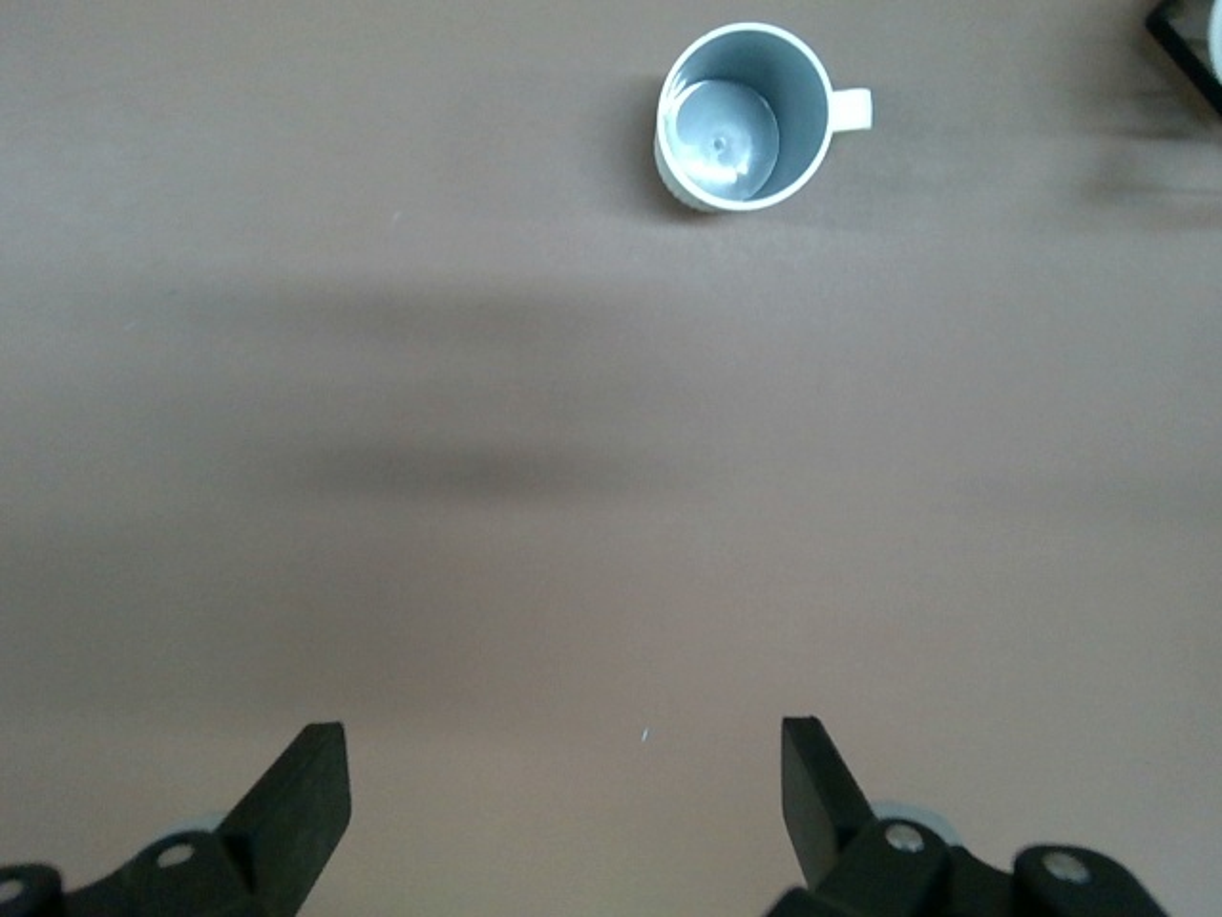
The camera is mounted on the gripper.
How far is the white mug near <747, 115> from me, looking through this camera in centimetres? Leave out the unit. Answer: 42.2
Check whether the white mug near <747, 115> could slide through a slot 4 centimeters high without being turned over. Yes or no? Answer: No
